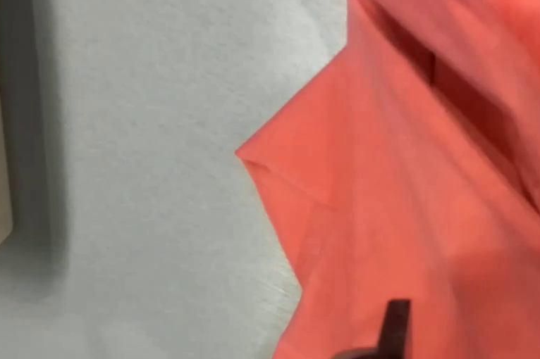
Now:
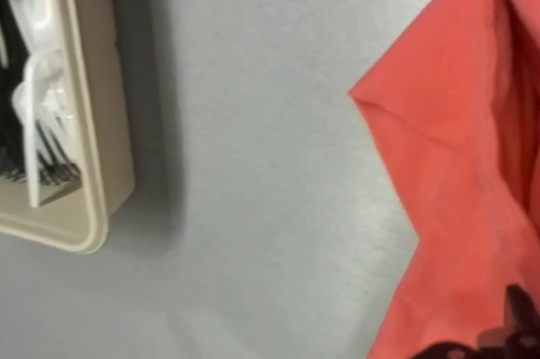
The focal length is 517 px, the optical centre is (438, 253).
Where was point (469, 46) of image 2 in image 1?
[348, 123]
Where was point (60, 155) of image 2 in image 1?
out of view
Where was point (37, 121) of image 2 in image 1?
out of view
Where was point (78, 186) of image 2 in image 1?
out of view
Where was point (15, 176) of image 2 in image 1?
out of view
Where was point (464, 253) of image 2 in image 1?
[344, 312]
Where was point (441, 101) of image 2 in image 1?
[322, 171]
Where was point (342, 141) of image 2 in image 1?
[232, 198]
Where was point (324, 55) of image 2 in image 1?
[214, 115]
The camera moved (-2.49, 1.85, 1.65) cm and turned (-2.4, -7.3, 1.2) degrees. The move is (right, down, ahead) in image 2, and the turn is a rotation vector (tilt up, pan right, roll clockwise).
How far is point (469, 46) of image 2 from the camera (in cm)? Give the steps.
In image 1: (348, 123)
Lens distortion: small
With the camera's turn undone = (348, 123) rotated by (2.4, 7.3, -1.2) degrees = (411, 103)
Parallax in x = 411 − 469 = -58 px
Pixels from centre = 411 − 438 = -27 px
Depth = (focal length × move right − pixels from centre × move ahead) / parallax = (517 × (-2.49) − (-27) × 1.65) / (-58) = (-1287.33 − (-44.55)) / (-58) = -1242.78 / (-58) = 21.4 cm
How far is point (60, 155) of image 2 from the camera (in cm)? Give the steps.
In image 1: out of view, so can't triangulate
Estimated depth ≈ 30.5 cm
